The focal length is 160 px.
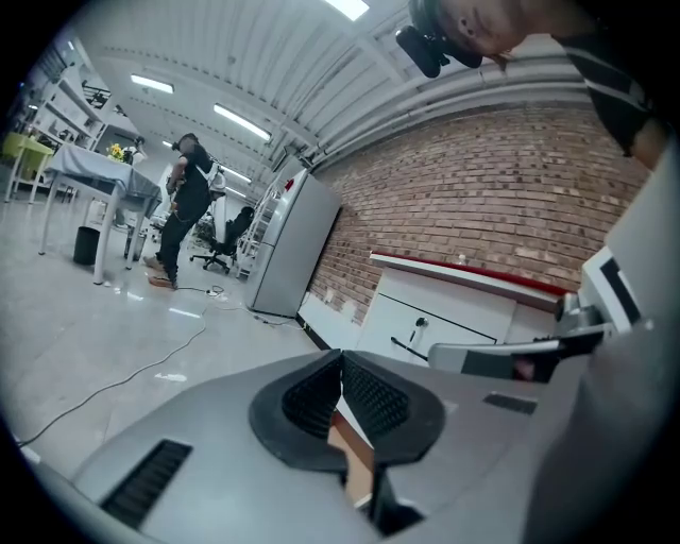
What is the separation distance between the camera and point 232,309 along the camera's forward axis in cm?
127.2

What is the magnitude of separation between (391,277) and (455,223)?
75.8 cm

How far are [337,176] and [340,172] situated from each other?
8.1cm

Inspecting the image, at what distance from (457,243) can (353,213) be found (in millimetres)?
1100

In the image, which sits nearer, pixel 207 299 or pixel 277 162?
pixel 207 299

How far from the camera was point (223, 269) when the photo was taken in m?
2.48

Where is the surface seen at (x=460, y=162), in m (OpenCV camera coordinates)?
(0.887, -0.792, 0.867)

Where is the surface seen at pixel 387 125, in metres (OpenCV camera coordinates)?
(0.572, -1.712, 1.469)

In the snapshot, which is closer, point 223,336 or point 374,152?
point 223,336

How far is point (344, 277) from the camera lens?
1430mm

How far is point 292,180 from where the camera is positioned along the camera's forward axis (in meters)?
1.62

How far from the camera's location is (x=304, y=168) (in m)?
3.11

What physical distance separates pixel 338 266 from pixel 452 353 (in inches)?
57.35

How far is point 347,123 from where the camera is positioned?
163.9cm

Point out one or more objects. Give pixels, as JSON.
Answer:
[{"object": "person", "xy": [189, 191]}]

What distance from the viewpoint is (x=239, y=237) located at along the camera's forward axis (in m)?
2.38

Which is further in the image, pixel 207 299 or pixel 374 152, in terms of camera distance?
pixel 374 152

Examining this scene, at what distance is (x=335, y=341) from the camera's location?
120.5 cm
